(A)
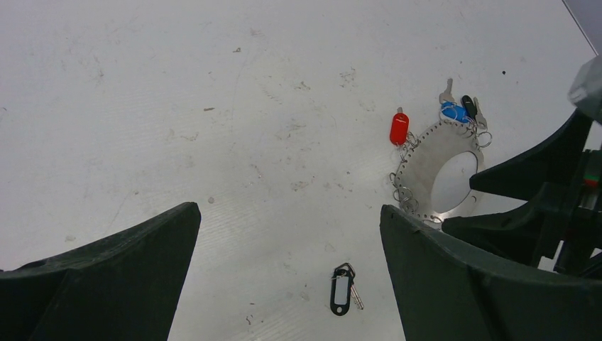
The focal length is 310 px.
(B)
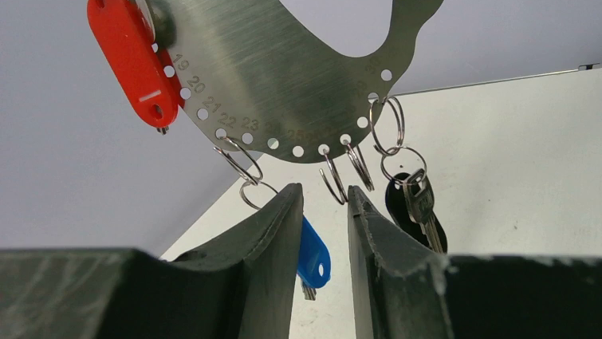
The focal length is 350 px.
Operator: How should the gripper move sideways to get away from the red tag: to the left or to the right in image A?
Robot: Left.
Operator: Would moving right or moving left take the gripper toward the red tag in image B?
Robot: Left.
